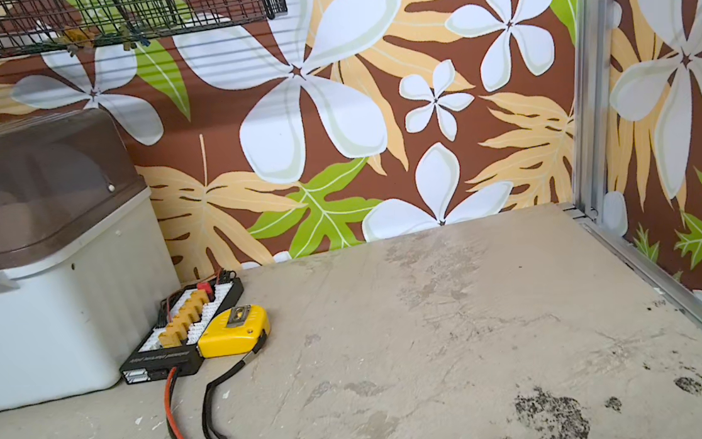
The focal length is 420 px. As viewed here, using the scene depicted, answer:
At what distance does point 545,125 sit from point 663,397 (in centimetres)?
39.3

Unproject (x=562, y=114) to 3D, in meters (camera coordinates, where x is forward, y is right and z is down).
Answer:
(0.563, 0.301, -0.141)

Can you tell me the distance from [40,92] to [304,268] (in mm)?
348

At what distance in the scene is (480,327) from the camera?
0.383m

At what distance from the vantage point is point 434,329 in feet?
1.306

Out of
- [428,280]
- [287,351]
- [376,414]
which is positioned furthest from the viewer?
[428,280]

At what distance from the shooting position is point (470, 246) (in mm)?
519

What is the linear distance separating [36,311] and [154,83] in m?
0.275

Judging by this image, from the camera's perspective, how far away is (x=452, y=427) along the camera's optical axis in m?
0.298

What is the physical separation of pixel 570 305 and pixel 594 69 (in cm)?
31.7

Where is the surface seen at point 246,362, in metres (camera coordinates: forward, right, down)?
(0.421, -0.094, 0.127)

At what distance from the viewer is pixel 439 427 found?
301 mm

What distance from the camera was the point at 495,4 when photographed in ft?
1.695

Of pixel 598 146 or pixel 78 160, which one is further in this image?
pixel 598 146

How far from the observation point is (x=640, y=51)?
1.468 feet

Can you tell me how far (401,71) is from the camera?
0.548 meters

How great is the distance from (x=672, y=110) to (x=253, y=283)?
523mm

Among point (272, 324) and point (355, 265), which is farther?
point (355, 265)

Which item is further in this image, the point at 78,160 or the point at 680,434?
the point at 78,160

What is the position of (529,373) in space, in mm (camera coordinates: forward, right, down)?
(320, 146, 118)

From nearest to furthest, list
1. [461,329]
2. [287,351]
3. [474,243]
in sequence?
[461,329] → [287,351] → [474,243]

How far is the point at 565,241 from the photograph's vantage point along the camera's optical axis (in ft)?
1.555

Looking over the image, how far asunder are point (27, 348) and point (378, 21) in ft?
1.514
